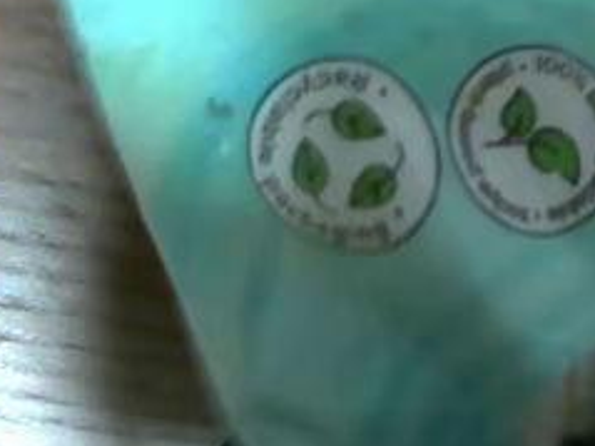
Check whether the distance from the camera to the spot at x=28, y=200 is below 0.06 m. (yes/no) No
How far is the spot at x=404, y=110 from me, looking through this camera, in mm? Approximately 75 mm
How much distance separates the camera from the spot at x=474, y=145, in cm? Approximately 7.6 cm
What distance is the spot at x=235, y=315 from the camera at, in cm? Approximately 8.2 cm
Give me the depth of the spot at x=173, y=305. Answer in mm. Approximately 97 mm
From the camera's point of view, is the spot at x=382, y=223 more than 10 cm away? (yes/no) No
